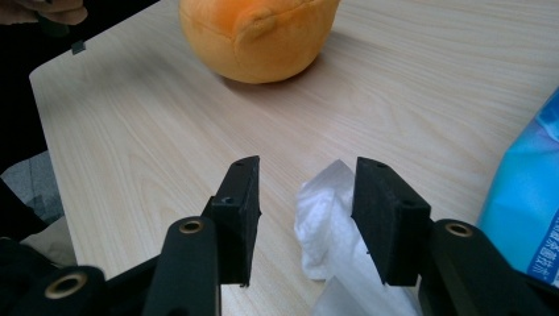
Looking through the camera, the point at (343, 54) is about twenty-eight centimetres away.
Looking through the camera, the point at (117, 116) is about thirty-one centimetres away.
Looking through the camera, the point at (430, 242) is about seven centimetres away.
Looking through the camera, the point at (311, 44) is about twenty-three centimetres away.
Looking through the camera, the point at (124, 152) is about twenty-seven centimetres away.
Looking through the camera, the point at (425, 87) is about twenty-three centimetres away.
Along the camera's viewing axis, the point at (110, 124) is thirty-one centimetres out.
